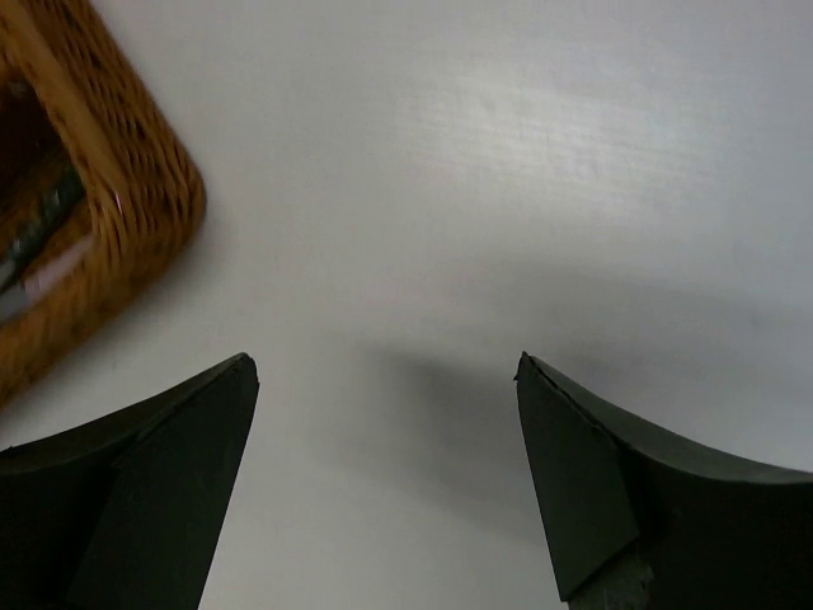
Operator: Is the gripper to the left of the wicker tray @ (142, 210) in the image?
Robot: no
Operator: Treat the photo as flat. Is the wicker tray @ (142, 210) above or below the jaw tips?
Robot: above
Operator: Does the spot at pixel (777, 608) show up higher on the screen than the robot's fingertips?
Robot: no
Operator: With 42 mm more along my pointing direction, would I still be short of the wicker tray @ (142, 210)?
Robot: yes
